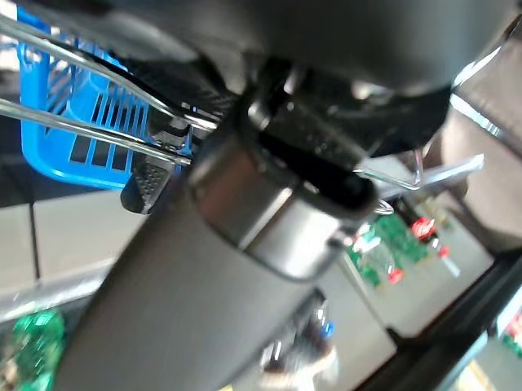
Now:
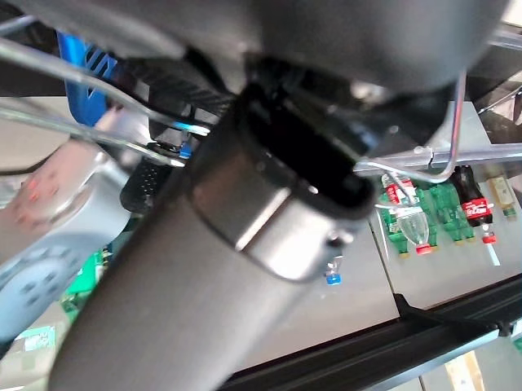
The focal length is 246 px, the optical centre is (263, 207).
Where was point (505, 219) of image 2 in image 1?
[447, 232]
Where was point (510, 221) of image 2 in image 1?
[451, 233]
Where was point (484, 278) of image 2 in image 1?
[452, 289]
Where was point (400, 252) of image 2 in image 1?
[374, 284]
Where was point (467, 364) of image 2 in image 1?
[475, 375]
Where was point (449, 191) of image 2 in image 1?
[395, 219]
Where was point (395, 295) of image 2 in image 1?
[386, 329]
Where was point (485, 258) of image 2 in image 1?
[446, 270]
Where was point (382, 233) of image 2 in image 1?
[353, 271]
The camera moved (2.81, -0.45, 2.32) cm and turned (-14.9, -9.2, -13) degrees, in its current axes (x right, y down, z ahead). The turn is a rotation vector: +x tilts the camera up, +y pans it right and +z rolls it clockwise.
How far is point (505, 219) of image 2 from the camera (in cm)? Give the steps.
In image 1: (447, 232)
Lens distortion: small
Without the rotation = (447, 232) rotated by (14.9, 9.2, 13) degrees = (509, 218)
Disparity in x = 509 − 505 = 4 px, too small to triangulate
Depth ≈ 99.6 cm
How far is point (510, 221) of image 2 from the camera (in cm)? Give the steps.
In image 1: (451, 233)
Lens distortion: small
Without the rotation = (451, 233) rotated by (14.9, 9.2, 13) degrees = (513, 221)
Disparity in x = 513 − 510 = 3 px, too small to triangulate
Depth ≈ 99.9 cm
